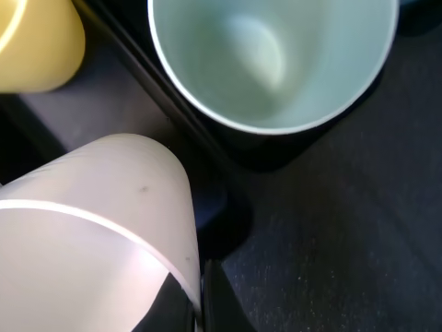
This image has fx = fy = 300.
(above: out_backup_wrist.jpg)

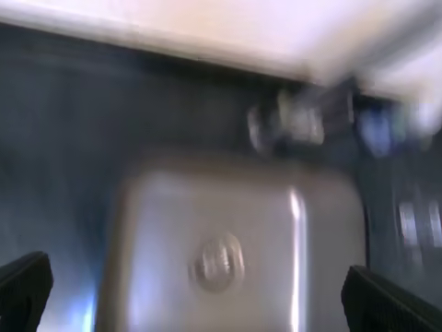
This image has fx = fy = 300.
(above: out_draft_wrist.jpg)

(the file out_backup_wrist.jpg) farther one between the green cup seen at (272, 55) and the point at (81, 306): the green cup seen at (272, 55)
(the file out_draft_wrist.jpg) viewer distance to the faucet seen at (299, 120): 451 mm
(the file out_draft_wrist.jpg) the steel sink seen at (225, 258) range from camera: 452 mm
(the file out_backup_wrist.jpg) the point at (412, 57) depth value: 187 mm
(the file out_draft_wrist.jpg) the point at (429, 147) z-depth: 599 mm
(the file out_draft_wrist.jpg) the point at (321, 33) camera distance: 405 mm
